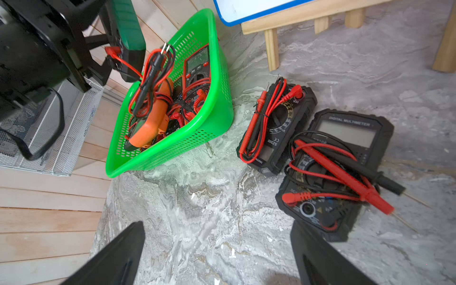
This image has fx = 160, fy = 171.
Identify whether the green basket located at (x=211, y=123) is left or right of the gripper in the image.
I'd say left.

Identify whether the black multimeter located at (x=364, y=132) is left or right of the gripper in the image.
I'd say right.

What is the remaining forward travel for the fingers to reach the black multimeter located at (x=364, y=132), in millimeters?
Close to 79 mm.

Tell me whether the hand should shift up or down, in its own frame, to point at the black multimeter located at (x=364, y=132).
Shift up.

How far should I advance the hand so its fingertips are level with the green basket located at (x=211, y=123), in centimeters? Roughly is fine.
18 cm forward.

